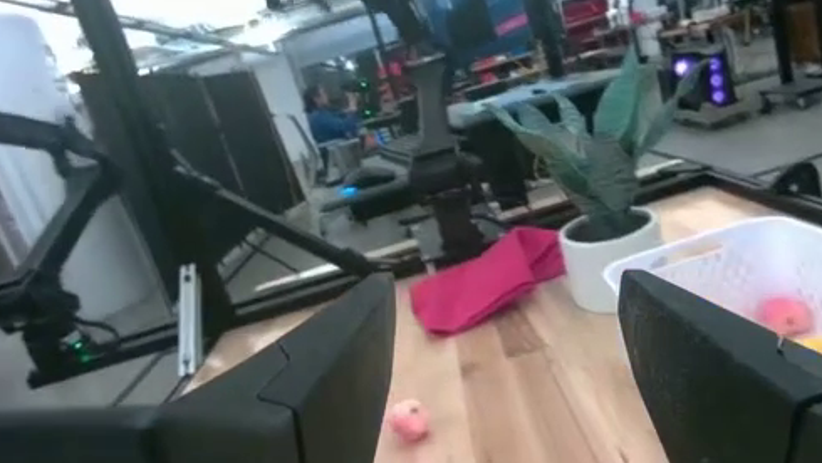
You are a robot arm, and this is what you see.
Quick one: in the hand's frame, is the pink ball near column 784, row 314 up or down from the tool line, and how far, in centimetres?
down 17.2

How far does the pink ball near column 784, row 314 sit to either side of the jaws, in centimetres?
right 23.8

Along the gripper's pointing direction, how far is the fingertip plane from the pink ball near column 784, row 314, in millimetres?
258

